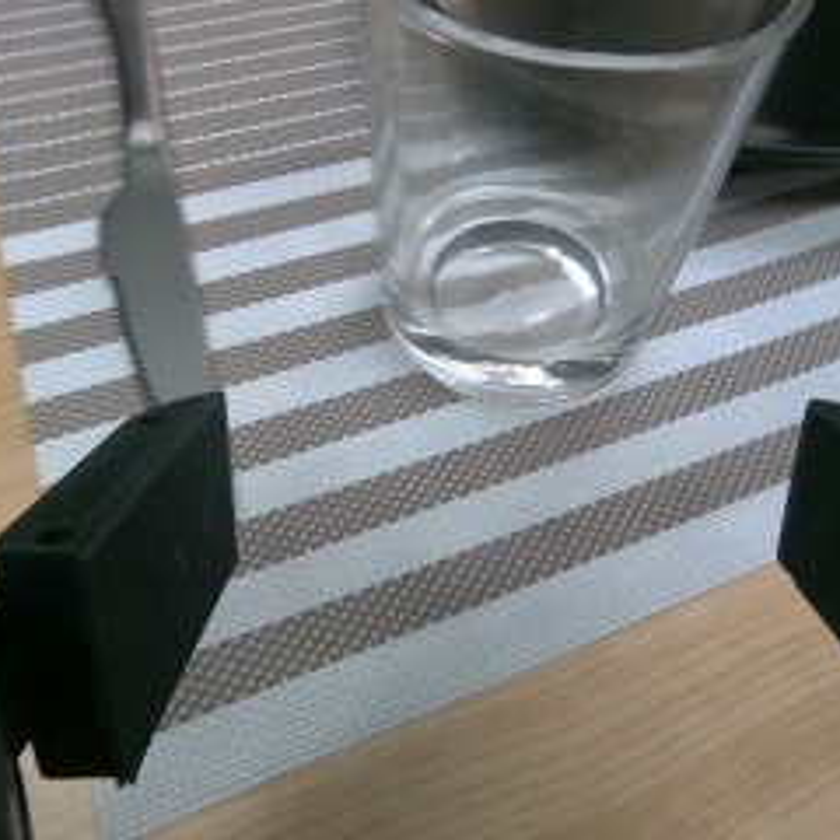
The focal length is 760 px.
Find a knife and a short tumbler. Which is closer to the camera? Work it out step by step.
Knife: pixel (145, 236), depth: about 19.6 cm
Short tumbler: pixel (561, 110), depth: about 10.7 cm
Compare the depths: 10.7 < 19.6
Answer: short tumbler
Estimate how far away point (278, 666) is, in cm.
13.8
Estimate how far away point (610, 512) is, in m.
0.158
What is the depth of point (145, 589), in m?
0.076
